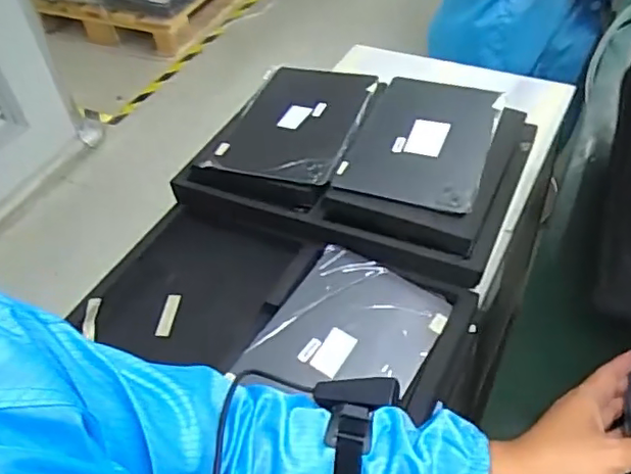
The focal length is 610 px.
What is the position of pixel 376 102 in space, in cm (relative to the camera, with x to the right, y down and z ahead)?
(8.5, -18.8, 85.7)

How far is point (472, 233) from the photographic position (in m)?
0.692

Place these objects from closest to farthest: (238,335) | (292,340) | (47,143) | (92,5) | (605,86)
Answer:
(292,340) → (238,335) → (605,86) → (47,143) → (92,5)

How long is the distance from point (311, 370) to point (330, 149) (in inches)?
11.54

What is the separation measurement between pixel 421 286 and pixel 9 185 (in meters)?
1.469

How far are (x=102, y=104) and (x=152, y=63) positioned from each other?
24.6cm

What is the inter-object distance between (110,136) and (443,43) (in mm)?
1106

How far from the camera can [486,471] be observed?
433 millimetres

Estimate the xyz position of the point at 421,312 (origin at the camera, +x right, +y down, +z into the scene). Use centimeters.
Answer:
(11.9, 8.5, 69.0)

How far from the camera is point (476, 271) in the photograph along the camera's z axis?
0.692 metres

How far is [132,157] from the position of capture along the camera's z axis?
1.914m

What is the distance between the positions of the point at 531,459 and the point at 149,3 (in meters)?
2.074

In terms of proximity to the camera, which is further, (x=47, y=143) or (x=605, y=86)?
(x=47, y=143)

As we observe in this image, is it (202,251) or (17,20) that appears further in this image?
(17,20)

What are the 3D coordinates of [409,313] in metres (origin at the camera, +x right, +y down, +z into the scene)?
(0.106, 0.086, 0.688)

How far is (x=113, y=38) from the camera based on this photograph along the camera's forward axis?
2159 millimetres

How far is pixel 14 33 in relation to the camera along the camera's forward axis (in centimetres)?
149.6

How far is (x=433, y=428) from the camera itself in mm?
447

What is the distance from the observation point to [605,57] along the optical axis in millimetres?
853

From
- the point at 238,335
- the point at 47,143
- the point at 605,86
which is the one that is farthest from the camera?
the point at 47,143

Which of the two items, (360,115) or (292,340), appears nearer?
(292,340)

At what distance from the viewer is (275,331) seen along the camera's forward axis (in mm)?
673

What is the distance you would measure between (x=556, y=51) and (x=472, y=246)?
0.773 m
